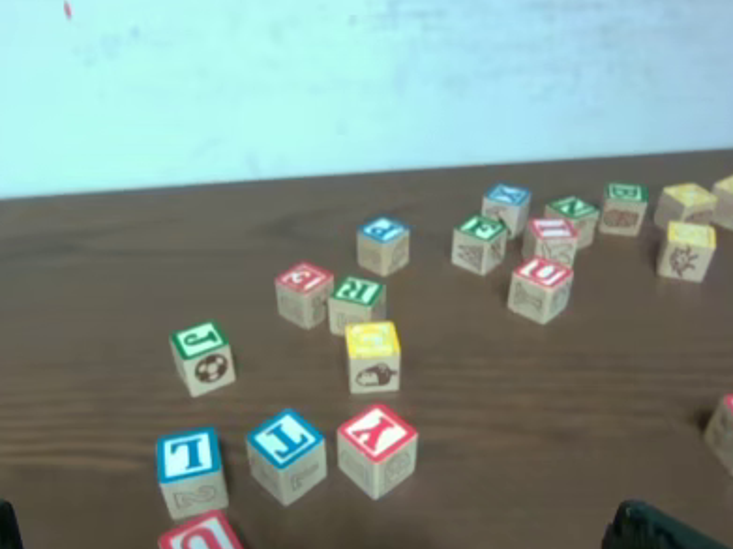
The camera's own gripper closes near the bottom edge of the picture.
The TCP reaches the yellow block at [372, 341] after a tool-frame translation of 4 cm to the right, 10 cm down and 25 cm forward.
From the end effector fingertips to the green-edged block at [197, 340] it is 29 cm.
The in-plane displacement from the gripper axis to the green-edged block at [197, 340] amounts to 7 cm to the left and 10 cm down.
